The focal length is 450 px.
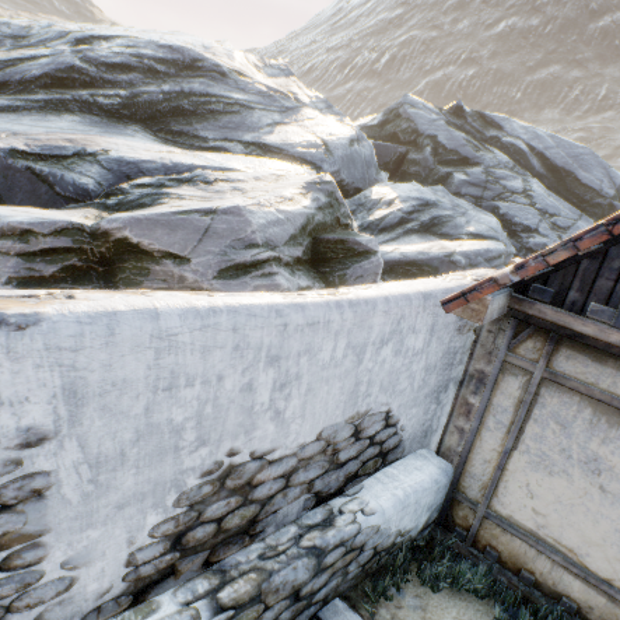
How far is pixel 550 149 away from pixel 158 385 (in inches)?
954

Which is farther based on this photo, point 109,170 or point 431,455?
point 109,170

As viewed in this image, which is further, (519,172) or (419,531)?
(519,172)

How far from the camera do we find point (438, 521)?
5158 mm

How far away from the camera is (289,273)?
269 inches

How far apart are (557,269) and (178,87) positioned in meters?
14.7

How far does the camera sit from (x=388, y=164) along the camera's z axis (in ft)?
70.1

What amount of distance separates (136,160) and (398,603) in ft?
32.8

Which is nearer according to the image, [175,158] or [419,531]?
[419,531]

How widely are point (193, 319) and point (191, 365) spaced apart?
301 millimetres

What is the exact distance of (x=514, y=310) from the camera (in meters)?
4.26

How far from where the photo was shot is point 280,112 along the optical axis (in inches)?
662

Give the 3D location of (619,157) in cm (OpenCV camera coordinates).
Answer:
(4143, -2032, 5840)

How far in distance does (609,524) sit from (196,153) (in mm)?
12355

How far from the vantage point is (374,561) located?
4475 mm

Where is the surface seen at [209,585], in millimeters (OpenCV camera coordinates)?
(-733, 2034, 3271)

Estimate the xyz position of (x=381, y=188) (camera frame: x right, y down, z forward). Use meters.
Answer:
(2.71, -4.51, 16.73)

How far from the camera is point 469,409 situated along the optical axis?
4750 mm

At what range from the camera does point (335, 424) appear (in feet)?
13.0

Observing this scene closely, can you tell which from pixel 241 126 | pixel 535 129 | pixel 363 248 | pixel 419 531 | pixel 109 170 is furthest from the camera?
pixel 535 129

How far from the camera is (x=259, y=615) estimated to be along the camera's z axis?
3.42 meters

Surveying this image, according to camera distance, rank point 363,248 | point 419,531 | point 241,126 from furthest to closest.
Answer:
point 241,126 → point 363,248 → point 419,531

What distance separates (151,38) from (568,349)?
18665mm
